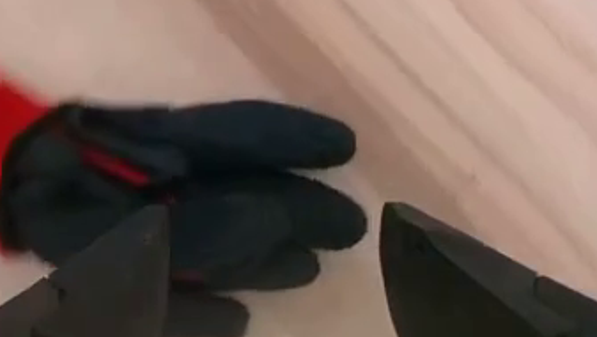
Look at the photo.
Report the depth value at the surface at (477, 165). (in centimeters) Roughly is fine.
The camera is 26cm from the surface at (477, 165).
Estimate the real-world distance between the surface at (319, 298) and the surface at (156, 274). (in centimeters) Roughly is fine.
About 17cm apart.
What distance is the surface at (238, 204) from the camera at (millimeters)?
That's 205mm.
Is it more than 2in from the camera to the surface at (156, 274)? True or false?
True
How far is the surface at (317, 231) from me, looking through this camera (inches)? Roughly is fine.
9in.
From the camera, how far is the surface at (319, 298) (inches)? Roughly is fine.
Roughly 10in from the viewpoint.
